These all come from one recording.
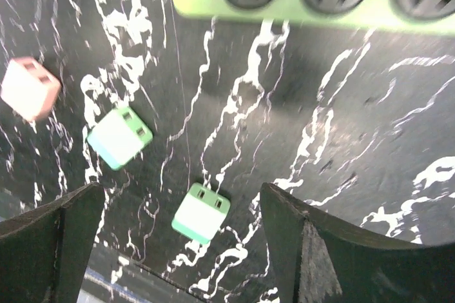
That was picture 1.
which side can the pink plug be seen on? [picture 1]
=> left
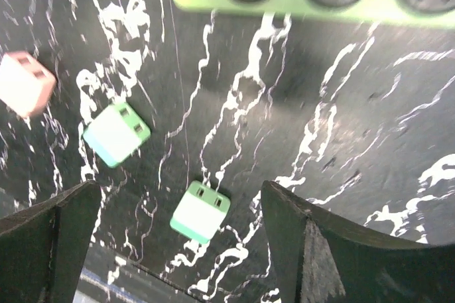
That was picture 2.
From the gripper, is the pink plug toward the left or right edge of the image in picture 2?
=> left
